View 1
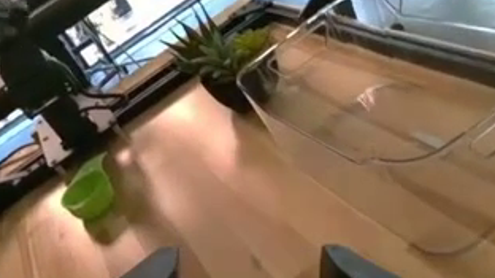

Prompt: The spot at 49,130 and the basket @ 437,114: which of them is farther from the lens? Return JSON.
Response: {"result": "spot at 49,130"}

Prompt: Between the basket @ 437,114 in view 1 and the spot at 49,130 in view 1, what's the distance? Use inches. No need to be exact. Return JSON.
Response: {"result_in": 25}

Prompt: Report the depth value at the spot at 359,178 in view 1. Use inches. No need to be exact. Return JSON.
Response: {"result_in": 16}

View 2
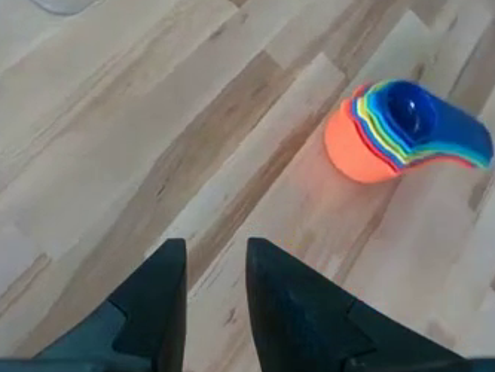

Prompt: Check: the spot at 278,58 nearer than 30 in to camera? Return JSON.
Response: {"result": true}

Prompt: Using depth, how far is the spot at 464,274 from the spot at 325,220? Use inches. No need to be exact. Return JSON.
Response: {"result_in": 6}

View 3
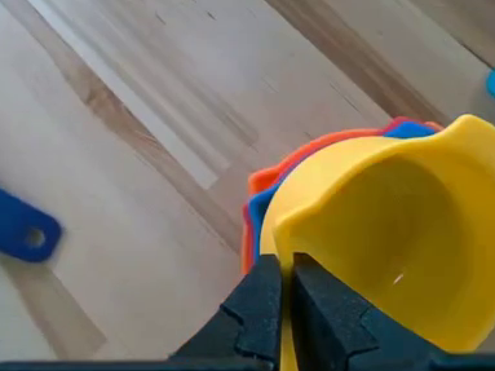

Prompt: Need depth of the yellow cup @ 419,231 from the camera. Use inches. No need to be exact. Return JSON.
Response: {"result_in": 5}

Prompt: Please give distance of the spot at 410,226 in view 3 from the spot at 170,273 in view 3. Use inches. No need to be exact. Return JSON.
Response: {"result_in": 5}

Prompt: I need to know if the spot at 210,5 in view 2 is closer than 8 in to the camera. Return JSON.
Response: {"result": false}

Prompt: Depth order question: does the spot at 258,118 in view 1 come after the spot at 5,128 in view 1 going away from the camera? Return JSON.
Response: {"result": false}

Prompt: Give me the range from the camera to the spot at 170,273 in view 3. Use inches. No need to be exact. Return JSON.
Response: {"result_in": 8}

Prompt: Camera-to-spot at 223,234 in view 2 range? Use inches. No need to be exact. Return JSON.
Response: {"result_in": 15}

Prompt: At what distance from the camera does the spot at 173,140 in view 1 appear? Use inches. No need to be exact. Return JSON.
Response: {"result_in": 28}

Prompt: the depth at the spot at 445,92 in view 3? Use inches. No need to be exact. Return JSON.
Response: {"result_in": 8}

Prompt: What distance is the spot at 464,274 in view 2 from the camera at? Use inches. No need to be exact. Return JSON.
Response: {"result_in": 19}

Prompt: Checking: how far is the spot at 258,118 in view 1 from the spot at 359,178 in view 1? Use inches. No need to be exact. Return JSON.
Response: {"result_in": 11}

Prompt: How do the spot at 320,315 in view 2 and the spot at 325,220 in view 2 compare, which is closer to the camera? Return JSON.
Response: {"result": "spot at 320,315 in view 2"}

